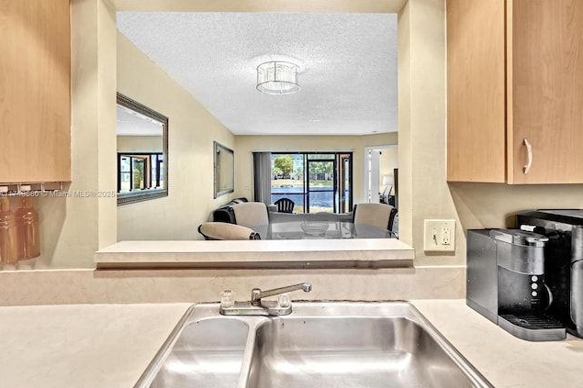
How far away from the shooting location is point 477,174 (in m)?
0.95

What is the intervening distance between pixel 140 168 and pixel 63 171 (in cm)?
145

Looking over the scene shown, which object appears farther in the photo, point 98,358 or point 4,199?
point 4,199

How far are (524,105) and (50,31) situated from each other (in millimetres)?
1418

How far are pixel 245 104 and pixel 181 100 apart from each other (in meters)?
1.07

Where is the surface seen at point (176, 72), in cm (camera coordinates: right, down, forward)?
(-110, -116, 305)

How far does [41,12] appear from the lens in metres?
0.98

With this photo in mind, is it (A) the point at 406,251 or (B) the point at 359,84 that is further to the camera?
(B) the point at 359,84

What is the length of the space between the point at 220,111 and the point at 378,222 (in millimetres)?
2827

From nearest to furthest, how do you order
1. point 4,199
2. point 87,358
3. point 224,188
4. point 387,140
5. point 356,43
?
point 87,358
point 4,199
point 356,43
point 224,188
point 387,140

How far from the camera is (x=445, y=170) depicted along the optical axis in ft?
3.74

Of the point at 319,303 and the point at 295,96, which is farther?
the point at 295,96

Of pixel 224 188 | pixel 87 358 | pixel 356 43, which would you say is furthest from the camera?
pixel 224 188

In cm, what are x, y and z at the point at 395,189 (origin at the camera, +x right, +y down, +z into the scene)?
(315, -14, 963)

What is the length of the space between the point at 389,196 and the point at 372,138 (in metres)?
2.86

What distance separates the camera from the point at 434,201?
115 centimetres

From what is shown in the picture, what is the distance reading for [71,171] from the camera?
3.68 feet

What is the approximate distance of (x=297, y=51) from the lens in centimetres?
260

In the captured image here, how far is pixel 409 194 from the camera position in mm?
1172

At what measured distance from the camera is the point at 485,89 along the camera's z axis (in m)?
0.91

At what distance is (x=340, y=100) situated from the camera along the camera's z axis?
421cm

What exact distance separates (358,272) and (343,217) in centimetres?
327

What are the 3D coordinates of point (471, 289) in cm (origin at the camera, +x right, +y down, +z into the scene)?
(61, 32, 108)
